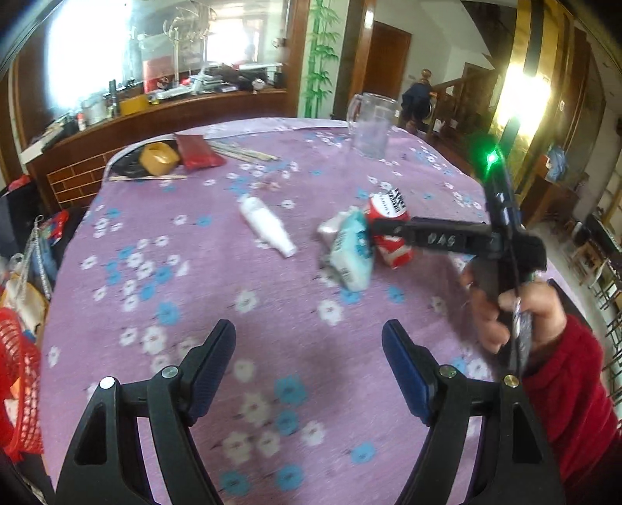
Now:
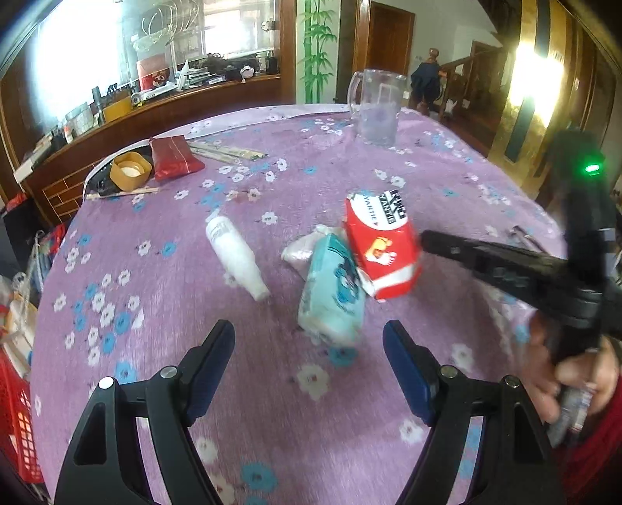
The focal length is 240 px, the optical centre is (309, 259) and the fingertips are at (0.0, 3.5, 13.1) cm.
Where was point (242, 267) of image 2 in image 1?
[275, 234]
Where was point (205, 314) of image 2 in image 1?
[242, 267]
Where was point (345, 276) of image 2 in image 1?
[363, 241]
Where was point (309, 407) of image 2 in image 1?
[326, 328]
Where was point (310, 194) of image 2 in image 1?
[318, 189]
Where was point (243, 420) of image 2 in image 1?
[276, 341]
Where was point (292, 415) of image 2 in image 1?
[315, 335]
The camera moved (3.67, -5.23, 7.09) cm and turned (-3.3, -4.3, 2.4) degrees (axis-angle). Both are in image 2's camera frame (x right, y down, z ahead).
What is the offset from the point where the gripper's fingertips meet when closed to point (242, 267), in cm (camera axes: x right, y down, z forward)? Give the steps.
In image 1: (275, 234)
Lens distortion: small
Corrected for the turn = (275, 234) rotated by (3.3, 4.3, -2.4) degrees = (292, 221)
Disparity in x = 292 - 242 = 50 px
Pixels from centre = 292 - 309 = -17 px
Depth = (focal length × move right - pixels from centre × move ahead) / disparity = (240 × 3.67 - (-17) × 7.09) / 50 = (880.8 - (-120.53)) / 50 = 1001.33 / 50 = 20.0 cm
Right of the camera = (x - centre x) × depth / focal length = (242 - 309) × 20.0 / 240 = -5.6 cm
Down from the camera = (y - centre y) × depth / focal length = (267 - 259) × 20.0 / 240 = 0.7 cm
From the fingertips = (right, down, depth) - fingertips = (-5.6, 0.7, 20.0) - (0.0, 3.5, 13.1) = (-5.6, -2.8, 6.9) cm
If I closed now, would that point be between the fingertips? no
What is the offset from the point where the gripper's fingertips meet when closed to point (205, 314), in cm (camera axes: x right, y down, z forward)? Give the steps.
In image 1: (242, 267)
Lens distortion: too large to triangulate
Depth by eye ≈ 18.9 cm
Right of the camera ≈ -9.0 cm
Down from the camera ≈ 4.8 cm
From the fingertips = (right, down, depth) - fingertips = (-9.0, 4.8, 18.9) - (0.0, 3.5, 13.1) = (-9.0, 1.3, 5.8) cm
If I closed now, would that point be between the fingertips? no
